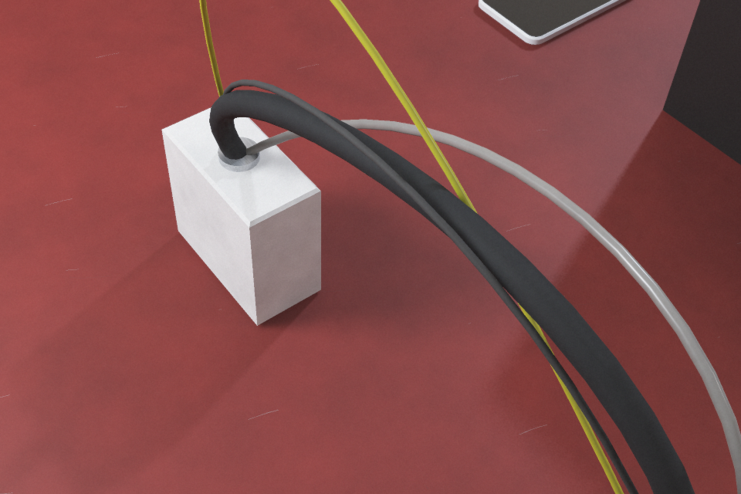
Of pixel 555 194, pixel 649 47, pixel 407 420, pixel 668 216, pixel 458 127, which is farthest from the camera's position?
pixel 649 47

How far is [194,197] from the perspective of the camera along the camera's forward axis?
63.7 cm

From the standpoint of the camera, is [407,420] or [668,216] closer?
[407,420]

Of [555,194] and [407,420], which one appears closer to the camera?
[555,194]

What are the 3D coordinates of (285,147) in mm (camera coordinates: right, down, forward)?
(-64, -75, 761)

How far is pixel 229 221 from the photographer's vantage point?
60.1cm

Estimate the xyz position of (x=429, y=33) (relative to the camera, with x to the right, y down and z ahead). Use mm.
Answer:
(50, -181, 857)

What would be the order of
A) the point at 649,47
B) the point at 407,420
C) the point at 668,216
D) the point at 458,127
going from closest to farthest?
the point at 407,420
the point at 668,216
the point at 458,127
the point at 649,47

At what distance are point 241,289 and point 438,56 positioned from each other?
0.302 metres

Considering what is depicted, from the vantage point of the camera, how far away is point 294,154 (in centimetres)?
75.6

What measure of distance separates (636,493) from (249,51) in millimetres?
560

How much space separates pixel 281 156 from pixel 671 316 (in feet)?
0.995

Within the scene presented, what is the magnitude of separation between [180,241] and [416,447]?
0.223 meters

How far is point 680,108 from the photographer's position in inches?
31.06

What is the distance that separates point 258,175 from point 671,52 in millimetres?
425

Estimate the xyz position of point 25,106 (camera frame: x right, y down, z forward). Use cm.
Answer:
(-26.7, -10.9, 78.0)

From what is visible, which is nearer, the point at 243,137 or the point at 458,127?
the point at 243,137

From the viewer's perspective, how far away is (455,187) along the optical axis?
1.255 feet

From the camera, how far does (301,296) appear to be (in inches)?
26.06

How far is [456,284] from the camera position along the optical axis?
0.681 metres

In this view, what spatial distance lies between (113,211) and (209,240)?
3.96 inches

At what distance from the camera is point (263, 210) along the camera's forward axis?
0.585 meters

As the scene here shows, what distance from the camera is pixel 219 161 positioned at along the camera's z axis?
607 mm
